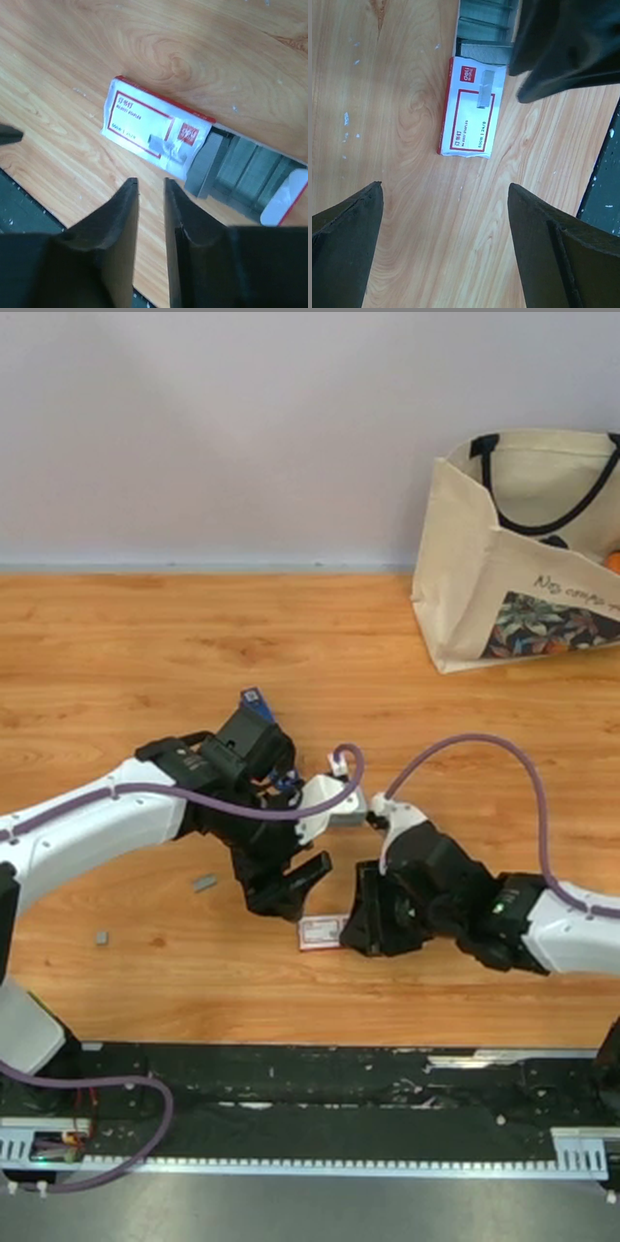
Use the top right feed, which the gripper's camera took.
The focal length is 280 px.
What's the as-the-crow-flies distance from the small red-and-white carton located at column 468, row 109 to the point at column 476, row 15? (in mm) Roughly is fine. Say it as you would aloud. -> sixty-three millimetres
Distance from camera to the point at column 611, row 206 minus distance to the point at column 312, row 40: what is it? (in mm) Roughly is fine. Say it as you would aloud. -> one hundred six millimetres
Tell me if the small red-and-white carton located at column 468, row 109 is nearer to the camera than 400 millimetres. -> yes
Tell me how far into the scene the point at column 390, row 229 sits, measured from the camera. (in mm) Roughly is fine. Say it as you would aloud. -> two hundred fourteen millimetres
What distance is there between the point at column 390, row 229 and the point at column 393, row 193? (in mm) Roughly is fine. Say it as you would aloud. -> thirty millimetres
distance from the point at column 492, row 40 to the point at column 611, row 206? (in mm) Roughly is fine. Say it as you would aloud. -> one hundred ninety-two millimetres
